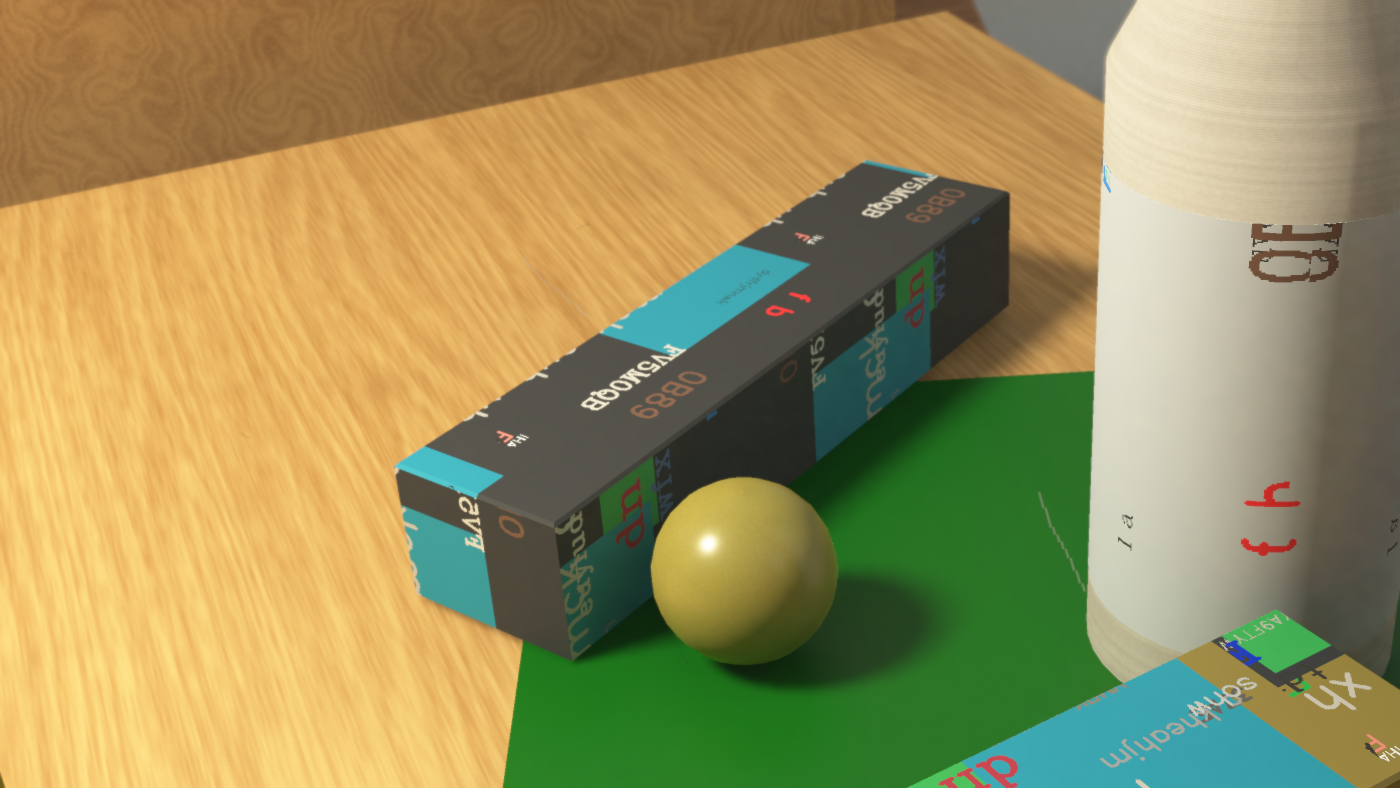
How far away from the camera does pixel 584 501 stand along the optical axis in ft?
1.349

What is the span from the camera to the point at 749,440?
45.7 centimetres

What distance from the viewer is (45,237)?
64.5cm

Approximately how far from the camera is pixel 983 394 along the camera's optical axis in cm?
50.9

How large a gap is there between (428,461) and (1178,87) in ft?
0.606

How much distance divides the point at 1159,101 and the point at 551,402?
168mm

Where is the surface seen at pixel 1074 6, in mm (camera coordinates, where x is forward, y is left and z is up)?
(2776, -538, 556)

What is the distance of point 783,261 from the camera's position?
1.653 ft

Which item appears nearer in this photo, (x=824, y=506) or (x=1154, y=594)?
(x=1154, y=594)

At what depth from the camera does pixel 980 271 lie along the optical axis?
53.0 centimetres

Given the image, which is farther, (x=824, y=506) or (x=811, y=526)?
(x=824, y=506)

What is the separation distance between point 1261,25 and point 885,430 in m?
0.192

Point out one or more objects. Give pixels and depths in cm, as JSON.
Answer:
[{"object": "box", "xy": [699, 400], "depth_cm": 44.4}]

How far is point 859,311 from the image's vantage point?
0.483m

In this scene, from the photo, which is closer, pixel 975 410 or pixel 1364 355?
pixel 1364 355

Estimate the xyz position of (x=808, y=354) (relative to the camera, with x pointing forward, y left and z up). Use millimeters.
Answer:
(468, -26, 10)

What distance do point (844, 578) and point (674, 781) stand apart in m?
0.076

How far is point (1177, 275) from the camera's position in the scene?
0.349 metres
